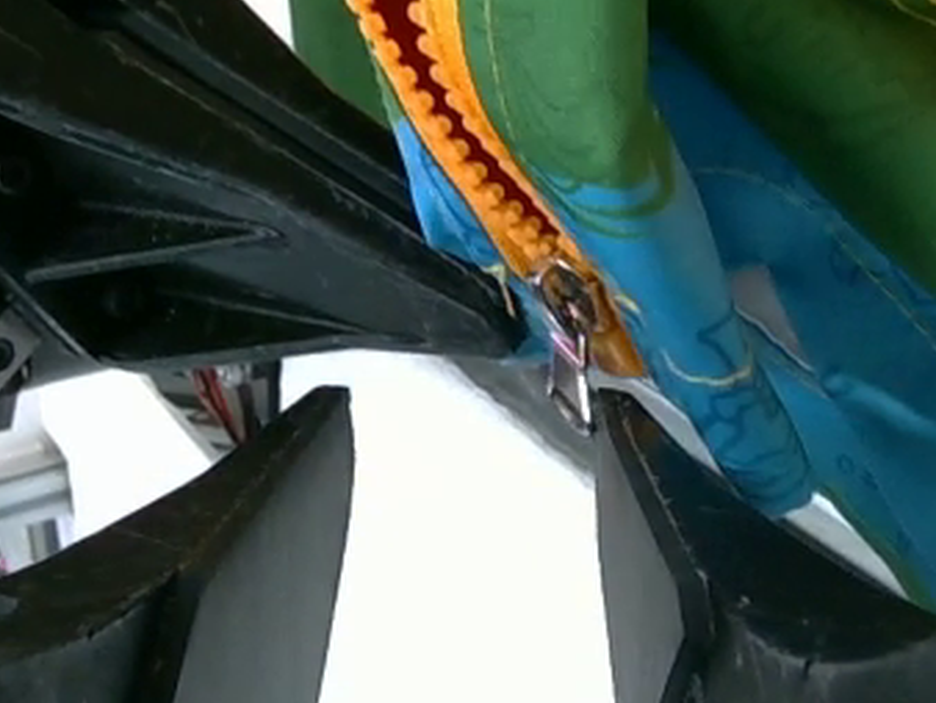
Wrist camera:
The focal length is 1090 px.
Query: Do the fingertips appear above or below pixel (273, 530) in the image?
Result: above
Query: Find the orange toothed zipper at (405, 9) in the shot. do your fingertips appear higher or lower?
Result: lower
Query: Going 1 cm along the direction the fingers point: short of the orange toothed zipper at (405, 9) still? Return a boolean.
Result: true
